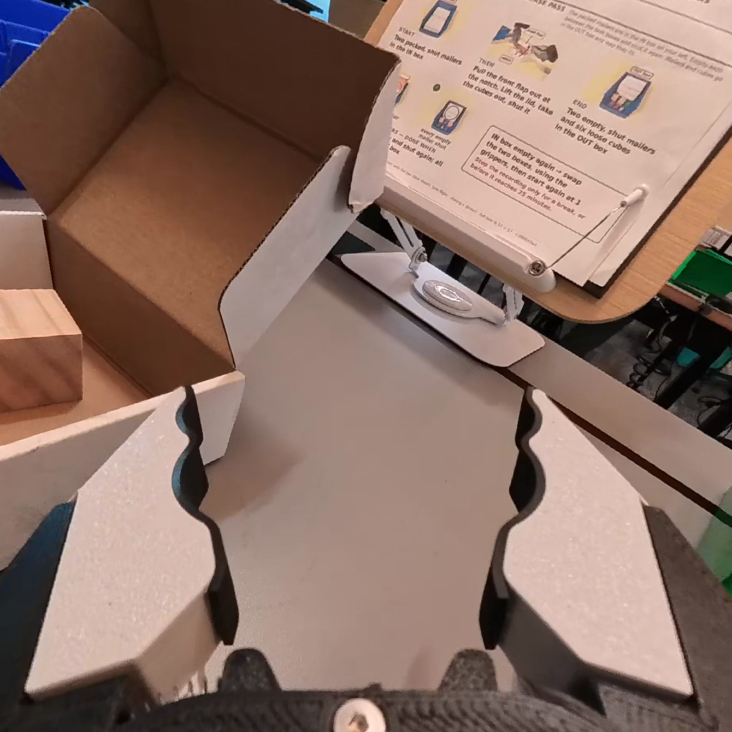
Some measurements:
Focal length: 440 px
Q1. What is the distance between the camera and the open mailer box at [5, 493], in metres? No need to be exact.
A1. 0.13 m.

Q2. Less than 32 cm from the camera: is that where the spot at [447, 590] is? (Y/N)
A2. Y.

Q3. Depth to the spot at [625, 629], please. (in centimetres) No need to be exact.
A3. 6 cm.

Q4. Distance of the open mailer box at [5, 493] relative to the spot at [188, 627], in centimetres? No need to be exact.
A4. 10 cm.

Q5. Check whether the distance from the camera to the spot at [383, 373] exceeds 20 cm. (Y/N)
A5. Y.

